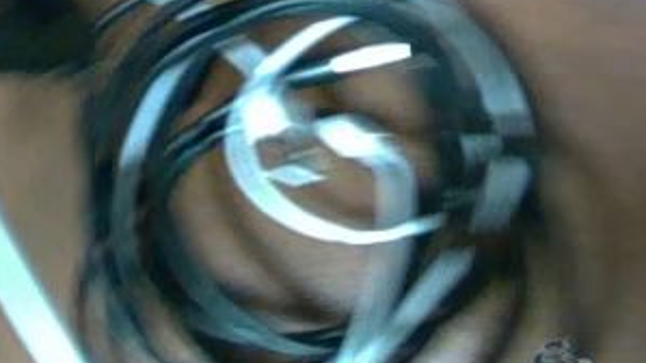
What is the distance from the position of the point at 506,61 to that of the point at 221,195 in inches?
3.52

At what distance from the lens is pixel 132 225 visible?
0.722 feet

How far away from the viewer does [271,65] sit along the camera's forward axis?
21.3 centimetres

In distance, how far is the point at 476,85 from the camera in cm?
19.6

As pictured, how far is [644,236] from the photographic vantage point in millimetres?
177

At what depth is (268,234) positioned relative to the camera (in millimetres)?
207

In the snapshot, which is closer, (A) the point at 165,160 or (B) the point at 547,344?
(B) the point at 547,344

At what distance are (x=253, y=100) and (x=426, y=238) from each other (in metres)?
0.07

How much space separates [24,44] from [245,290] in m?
0.10

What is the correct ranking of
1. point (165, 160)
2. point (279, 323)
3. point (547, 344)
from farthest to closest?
point (165, 160) > point (279, 323) > point (547, 344)

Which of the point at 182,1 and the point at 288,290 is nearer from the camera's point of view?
the point at 288,290

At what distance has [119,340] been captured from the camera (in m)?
0.21

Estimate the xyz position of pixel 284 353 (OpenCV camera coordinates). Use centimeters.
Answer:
(-1.2, 4.8, 19.8)

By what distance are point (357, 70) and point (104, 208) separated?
9.3 cm

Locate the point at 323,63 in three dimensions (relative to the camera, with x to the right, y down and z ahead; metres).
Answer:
(-0.001, -0.035, 0.209)

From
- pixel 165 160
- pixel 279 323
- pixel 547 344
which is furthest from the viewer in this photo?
pixel 165 160

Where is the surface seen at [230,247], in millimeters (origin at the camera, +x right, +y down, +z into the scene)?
(-28, 20, 209)

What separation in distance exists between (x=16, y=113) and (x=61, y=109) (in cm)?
2.1

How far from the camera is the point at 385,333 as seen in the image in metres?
0.19

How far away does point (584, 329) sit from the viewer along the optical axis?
0.582 ft

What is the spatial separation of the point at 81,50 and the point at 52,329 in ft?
0.38

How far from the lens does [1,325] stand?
23.1cm
